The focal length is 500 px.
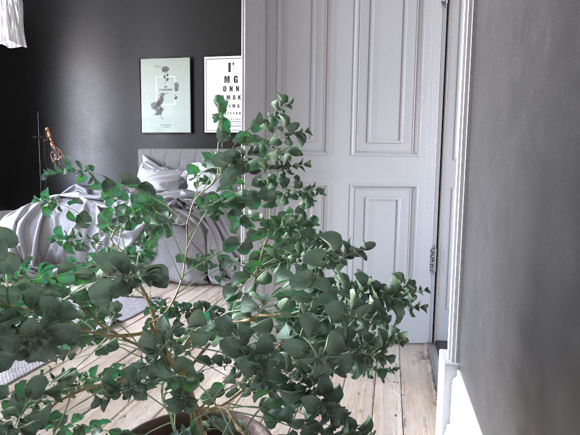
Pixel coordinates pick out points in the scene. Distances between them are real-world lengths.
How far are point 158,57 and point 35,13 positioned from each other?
6.99ft

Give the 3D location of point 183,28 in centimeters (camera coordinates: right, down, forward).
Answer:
(-152, -283, 714)

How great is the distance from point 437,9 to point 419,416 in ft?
6.71

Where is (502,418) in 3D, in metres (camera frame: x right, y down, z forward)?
(0.44, 0.39, 1.03)

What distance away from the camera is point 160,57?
7190 millimetres

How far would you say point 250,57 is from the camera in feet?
8.64

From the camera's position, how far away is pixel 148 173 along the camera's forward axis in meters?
6.77

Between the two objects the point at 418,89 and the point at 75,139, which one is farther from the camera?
the point at 75,139

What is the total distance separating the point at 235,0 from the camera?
6953mm

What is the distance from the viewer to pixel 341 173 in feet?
8.96

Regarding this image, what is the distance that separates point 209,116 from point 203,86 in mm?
426

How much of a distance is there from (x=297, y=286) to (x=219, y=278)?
1.69 feet

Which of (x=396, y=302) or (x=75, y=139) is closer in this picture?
(x=396, y=302)

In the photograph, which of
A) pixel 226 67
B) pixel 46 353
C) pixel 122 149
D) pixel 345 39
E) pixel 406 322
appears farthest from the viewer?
pixel 122 149

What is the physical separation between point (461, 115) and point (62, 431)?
1423 mm

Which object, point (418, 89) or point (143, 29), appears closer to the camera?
point (418, 89)

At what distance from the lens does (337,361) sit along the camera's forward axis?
56 cm

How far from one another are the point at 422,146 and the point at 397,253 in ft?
1.97

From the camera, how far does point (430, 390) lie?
7.38 ft

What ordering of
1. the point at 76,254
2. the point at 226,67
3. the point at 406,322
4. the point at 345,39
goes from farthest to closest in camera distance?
1. the point at 226,67
2. the point at 76,254
3. the point at 406,322
4. the point at 345,39

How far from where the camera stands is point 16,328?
0.60 meters

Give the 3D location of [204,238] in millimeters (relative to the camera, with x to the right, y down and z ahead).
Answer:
(-775, 101, 4538)

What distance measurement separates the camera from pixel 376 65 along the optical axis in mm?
2701
